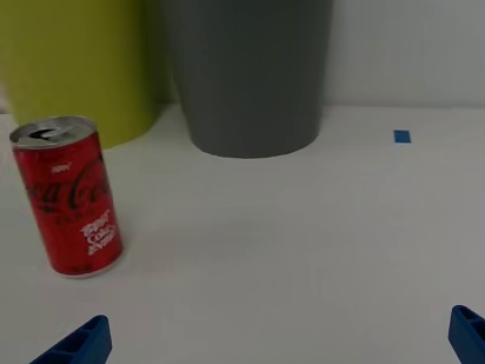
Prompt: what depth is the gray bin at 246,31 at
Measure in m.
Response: Roughly 0.420 metres from the viewpoint.

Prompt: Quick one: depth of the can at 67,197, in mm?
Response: It's about 291 millimetres away.

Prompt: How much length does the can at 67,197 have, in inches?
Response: Maybe 4.3 inches.

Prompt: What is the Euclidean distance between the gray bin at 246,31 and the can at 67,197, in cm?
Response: They're about 22.4 centimetres apart.

